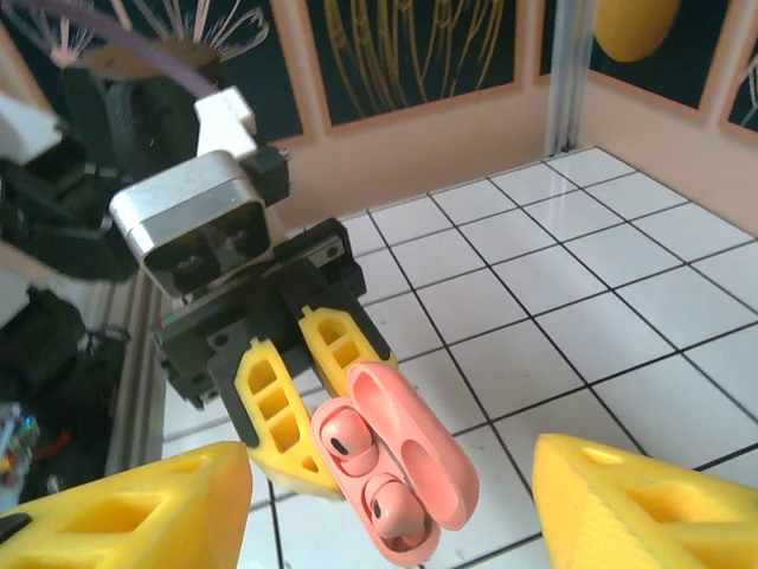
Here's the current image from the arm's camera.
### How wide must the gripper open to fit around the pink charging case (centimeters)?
Approx. 5.4 cm

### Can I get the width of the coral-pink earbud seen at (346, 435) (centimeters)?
Approx. 1.4 cm

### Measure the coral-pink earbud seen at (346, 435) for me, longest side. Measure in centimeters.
Approx. 2.1 cm

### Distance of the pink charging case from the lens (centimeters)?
Approx. 14.8 cm

